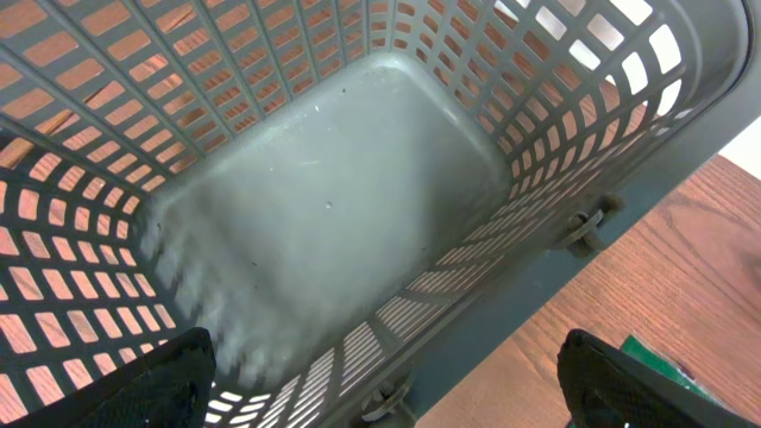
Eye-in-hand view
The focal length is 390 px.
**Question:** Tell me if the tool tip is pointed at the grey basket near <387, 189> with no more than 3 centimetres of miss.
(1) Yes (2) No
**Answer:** (2)

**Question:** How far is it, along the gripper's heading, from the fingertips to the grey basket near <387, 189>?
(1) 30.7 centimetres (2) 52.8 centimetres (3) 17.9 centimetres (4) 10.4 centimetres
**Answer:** (1)

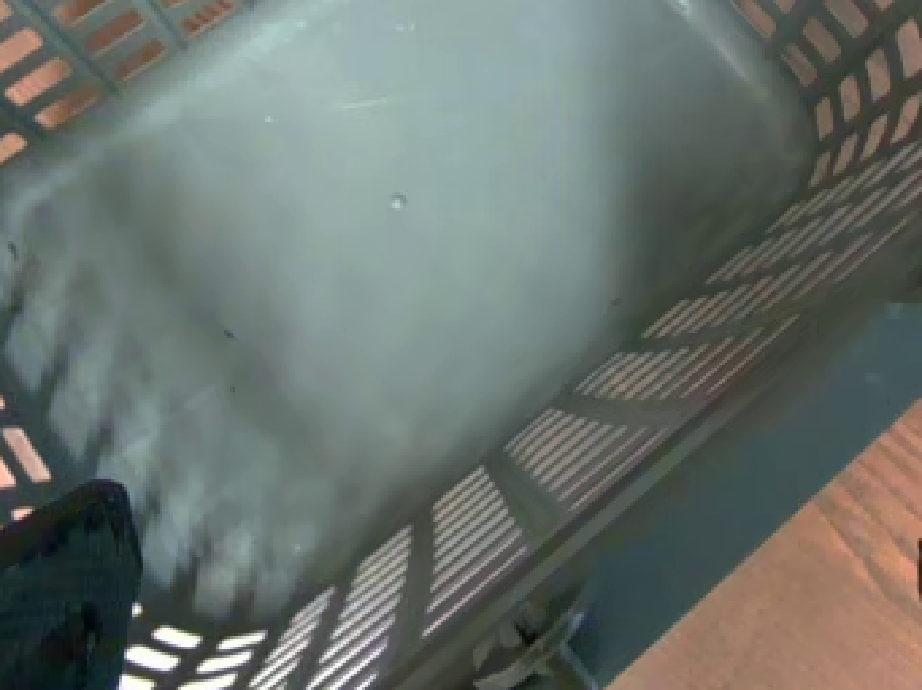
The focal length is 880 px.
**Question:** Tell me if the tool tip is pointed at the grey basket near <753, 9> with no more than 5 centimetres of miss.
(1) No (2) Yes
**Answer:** (1)

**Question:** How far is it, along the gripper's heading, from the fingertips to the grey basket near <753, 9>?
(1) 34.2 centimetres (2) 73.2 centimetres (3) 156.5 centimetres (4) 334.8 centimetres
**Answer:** (1)

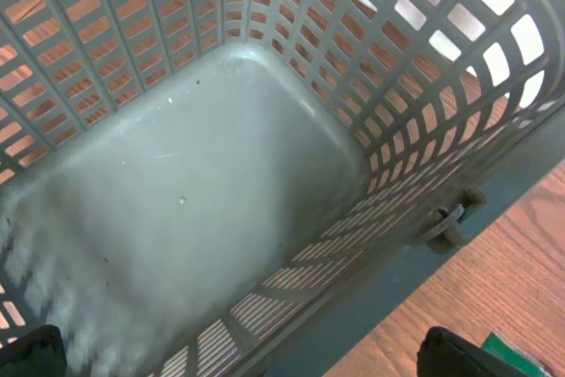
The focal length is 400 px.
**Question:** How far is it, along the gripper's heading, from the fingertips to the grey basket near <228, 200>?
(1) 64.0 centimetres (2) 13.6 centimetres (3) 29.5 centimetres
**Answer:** (3)

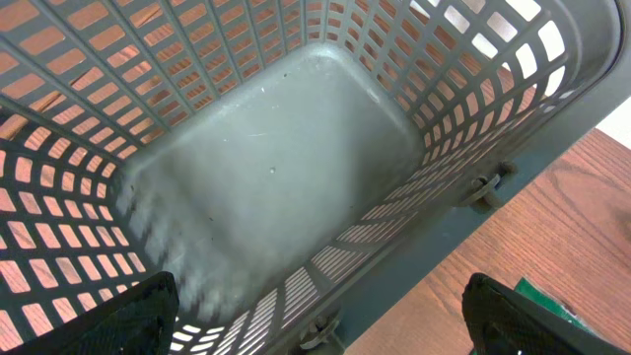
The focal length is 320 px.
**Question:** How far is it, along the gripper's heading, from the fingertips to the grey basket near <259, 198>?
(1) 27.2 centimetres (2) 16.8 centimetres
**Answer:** (1)

